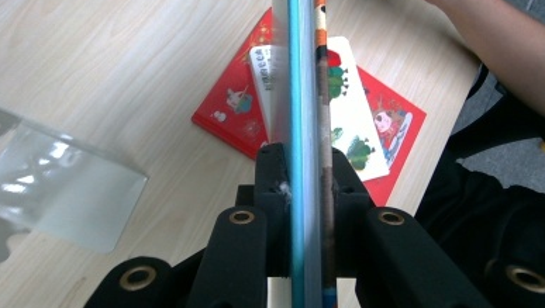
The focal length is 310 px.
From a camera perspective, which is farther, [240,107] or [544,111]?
[544,111]

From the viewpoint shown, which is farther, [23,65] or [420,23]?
[420,23]

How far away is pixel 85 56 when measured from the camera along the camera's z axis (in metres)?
0.327

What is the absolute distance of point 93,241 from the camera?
299 millimetres

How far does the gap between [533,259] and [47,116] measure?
0.587 metres

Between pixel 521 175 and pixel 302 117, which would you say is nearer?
pixel 302 117

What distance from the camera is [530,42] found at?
1.214 ft

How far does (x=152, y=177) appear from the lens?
0.322 meters

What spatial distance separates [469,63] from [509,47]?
6.7 cm

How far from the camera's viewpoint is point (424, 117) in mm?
401

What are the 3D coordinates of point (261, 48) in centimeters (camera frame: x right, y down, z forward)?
(-1.3, -12.3, 35.1)

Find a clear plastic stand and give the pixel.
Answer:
[57, 190]

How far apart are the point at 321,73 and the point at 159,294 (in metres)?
0.063

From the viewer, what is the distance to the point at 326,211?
75 mm

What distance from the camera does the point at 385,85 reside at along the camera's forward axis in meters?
0.396

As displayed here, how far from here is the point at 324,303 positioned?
2.79 inches

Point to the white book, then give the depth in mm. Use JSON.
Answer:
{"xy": [352, 120], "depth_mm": 360}

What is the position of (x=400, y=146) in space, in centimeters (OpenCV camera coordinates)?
(16.2, -0.9, 38.6)

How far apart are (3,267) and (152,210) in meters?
0.138
